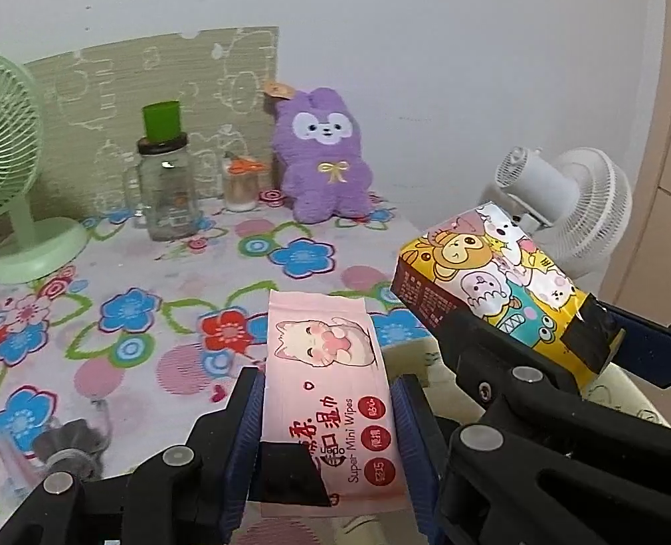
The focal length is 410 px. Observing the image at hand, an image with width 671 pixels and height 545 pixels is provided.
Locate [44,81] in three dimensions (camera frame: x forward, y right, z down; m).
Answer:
(0.472, -0.455, -0.303)

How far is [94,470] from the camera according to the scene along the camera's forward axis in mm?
233

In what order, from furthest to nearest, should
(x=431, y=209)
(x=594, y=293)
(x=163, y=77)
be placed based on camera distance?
(x=594, y=293)
(x=431, y=209)
(x=163, y=77)

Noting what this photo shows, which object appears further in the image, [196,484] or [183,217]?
[183,217]

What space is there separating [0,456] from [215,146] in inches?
21.84

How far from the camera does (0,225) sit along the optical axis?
21.62 inches

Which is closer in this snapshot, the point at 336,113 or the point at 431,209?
the point at 336,113

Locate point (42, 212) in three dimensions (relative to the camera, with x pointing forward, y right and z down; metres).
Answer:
(0.576, -0.511, -0.107)

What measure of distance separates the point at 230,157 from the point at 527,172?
51.7 cm

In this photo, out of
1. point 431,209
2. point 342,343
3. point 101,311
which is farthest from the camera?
point 431,209

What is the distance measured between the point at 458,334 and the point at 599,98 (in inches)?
41.65

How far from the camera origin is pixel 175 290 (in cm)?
44.8

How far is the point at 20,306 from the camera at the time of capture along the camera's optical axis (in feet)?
1.324

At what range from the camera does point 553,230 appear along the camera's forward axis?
0.723 metres

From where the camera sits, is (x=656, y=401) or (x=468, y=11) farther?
(x=656, y=401)

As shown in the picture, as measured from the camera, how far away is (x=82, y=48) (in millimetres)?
471

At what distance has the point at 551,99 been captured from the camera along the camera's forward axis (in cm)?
78.4

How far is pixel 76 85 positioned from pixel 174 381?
1.637 feet

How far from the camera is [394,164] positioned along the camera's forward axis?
0.763 meters

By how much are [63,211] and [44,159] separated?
0.100 m

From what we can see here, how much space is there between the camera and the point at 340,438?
107 millimetres

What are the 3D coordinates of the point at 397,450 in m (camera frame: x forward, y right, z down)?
(0.105, 0.017, 0.049)

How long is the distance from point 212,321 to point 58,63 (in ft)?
1.605
